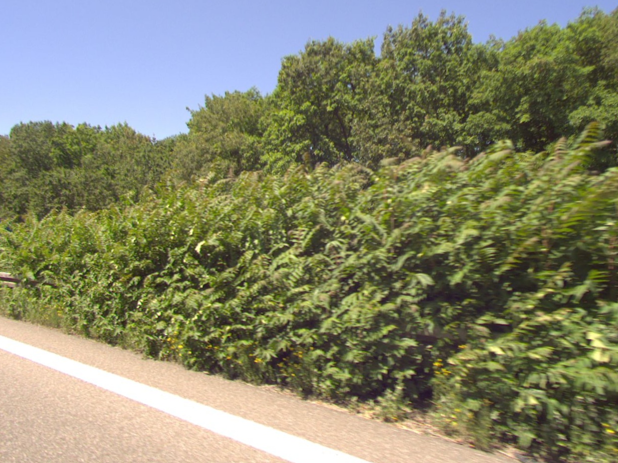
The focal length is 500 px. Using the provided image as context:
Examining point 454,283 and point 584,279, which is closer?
point 584,279

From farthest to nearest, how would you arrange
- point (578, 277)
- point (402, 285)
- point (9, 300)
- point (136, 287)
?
point (9, 300)
point (136, 287)
point (402, 285)
point (578, 277)

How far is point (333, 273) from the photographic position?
5208mm

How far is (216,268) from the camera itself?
6315 millimetres

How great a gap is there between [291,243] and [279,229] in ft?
1.08

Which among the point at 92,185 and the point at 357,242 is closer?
the point at 357,242

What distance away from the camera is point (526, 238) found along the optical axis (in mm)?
3931

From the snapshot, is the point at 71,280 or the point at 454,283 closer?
the point at 454,283

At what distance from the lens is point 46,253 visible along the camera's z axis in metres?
9.76

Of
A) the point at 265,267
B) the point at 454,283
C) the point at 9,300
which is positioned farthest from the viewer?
the point at 9,300

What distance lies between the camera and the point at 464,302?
13.5ft

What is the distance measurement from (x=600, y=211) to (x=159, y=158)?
68794mm

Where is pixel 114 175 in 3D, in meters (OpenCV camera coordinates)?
(-26.88, -7.45, 69.36)

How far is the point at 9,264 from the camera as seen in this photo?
11174 mm

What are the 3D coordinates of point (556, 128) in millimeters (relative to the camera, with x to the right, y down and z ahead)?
(17472, -7072, 35097)

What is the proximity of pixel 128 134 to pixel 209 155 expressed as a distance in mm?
31086

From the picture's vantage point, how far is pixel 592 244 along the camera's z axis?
3677 mm

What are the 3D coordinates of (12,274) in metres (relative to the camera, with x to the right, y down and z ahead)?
(-6.17, 0.87, 10.51)

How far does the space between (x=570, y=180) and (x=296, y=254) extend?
9.35 ft

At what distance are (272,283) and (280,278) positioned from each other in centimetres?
67

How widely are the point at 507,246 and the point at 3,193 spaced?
3463 inches

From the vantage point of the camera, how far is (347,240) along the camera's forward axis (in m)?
5.56

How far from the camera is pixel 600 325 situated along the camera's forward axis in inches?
127
